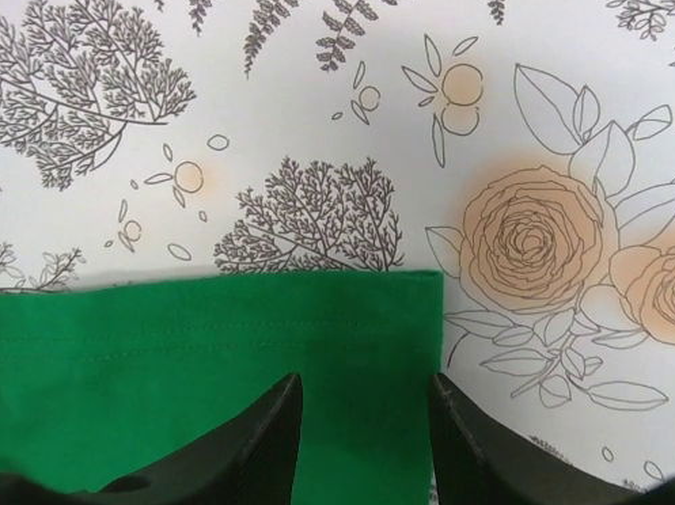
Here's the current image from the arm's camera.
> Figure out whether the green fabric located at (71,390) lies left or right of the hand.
left
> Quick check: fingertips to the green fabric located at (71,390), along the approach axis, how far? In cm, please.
1.3 centimeters
